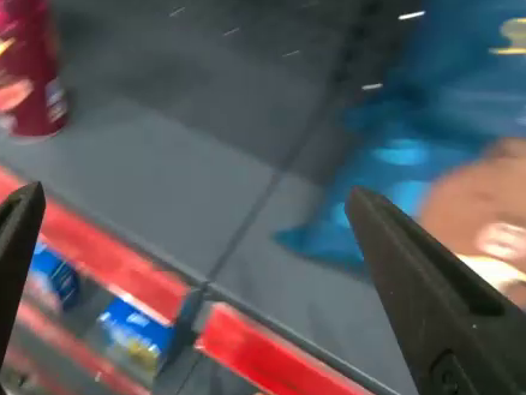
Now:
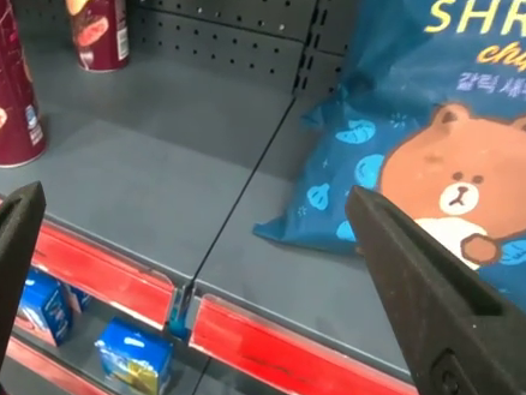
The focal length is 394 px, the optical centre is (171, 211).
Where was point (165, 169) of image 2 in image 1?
[188, 159]
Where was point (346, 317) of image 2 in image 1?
[359, 340]
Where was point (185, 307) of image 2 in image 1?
[195, 311]
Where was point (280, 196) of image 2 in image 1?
[307, 201]
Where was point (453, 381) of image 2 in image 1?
on the gripper
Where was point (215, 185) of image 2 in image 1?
[238, 182]
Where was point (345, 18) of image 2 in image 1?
[401, 13]
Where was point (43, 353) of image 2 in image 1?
[49, 316]
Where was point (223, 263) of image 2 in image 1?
[239, 268]
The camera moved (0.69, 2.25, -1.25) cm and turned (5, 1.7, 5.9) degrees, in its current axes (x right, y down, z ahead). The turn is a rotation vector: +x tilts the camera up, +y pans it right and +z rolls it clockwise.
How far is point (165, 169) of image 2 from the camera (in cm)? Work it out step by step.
Same point in image 1: (188, 159)
Lens distortion: small
Without the rotation = (188, 159) rotated by (-5, -1.7, -5.9) degrees = (173, 193)
Disparity in y = 193 - 169 = 24 px
Pixels from centre = 193 - 211 = -18 px
Depth = (focal length * move down - pixels from centre * move ahead) / disparity = (394 * 2.25 - (-18) * (-1.25)) / 24 = (886.5 - 22.5) / 24 = 864 / 24 = 36.0 cm
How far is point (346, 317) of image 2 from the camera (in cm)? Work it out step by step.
Same point in image 1: (359, 340)
Lens distortion: small
Without the rotation = (359, 340) rotated by (-5, -1.7, -5.9) degrees = (365, 357)
Disparity in y = 357 - 317 = 40 px
Pixels from centre = 357 - 211 = 146 px
Depth = (focal length * move down - pixels from centre * move ahead) / disparity = (394 * 2.25 - 146 * (-1.25)) / 40 = (886.5 - (-182.5)) / 40 = 1069 / 40 = 26.7 cm
